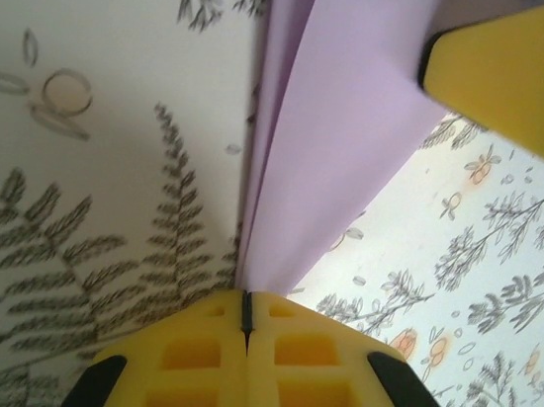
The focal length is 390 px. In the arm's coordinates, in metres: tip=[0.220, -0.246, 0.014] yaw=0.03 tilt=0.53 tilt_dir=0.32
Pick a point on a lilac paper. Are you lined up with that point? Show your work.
Lilac paper: at (355, 116)
Spot straight below the gripper: (241, 306)
Offset right in the picture ≈ 0.031 m
Offset up in the picture ≈ 0.044 m
Picture right, in the arm's axes = (cos(yaw), sin(yaw)) = (cos(0.03), sin(0.03)) = (1.000, 0.030)
Picture up, in the arm's axes = (-sin(yaw), cos(yaw)) = (-0.030, 1.000)
Move = offset right × picture right + offset up × picture up = 0.031 × (1.000, 0.030) + 0.044 × (-0.030, 1.000) = (0.030, 0.045) m
New position = tip + move = (0.220, -0.246) + (0.030, 0.045) = (0.250, -0.201) m
Distance to move = √(0.030² + 0.045²) = 0.054 m
Lined up (within 0.02 m)? 0.054 ≥ 0.02, so no
